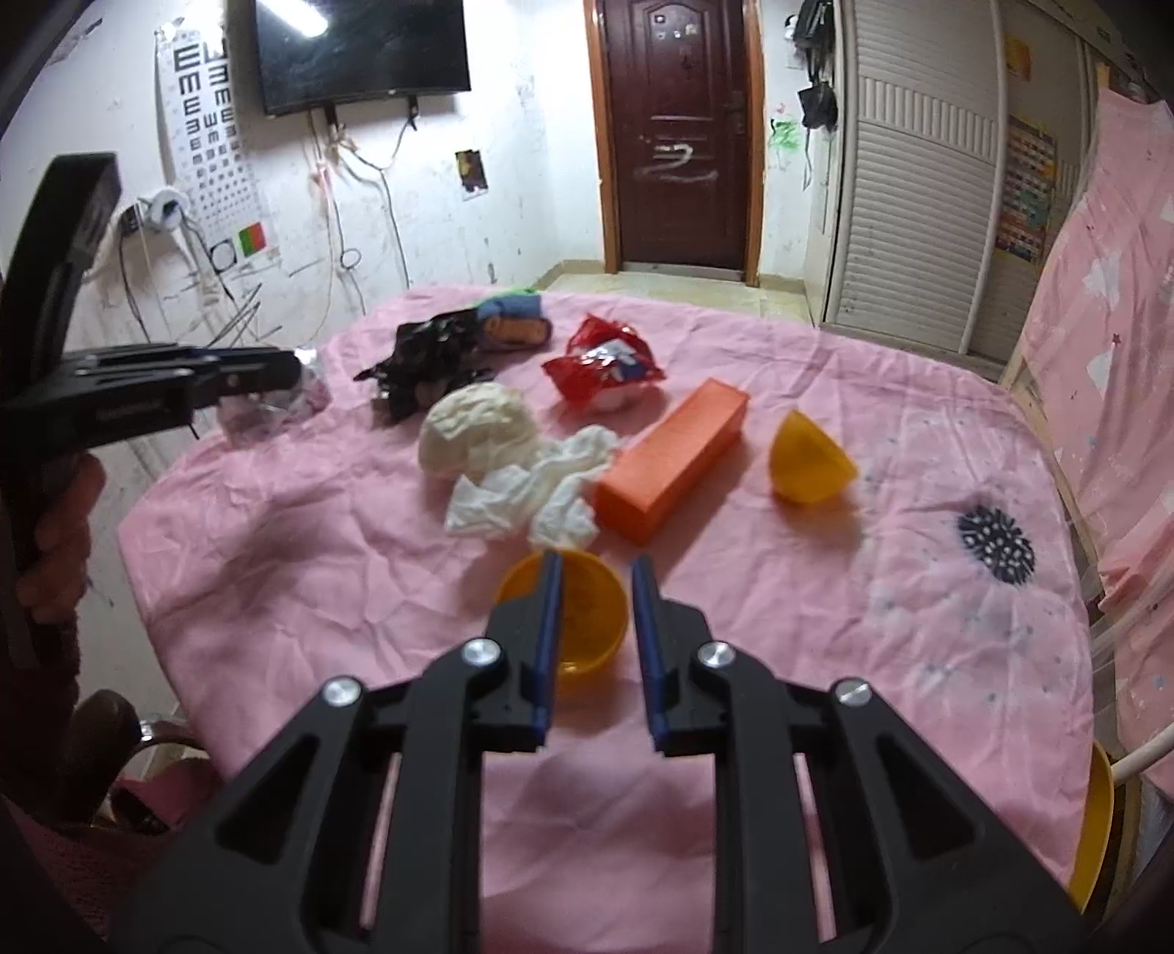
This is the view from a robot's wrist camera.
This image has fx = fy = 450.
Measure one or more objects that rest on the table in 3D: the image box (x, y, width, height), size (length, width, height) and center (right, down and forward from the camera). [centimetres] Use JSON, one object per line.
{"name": "white crumpled tissue", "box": [419, 383, 200, 166], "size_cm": [8.3, 6.7, 3.7], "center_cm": [-3.2, 0.0, 18.1]}

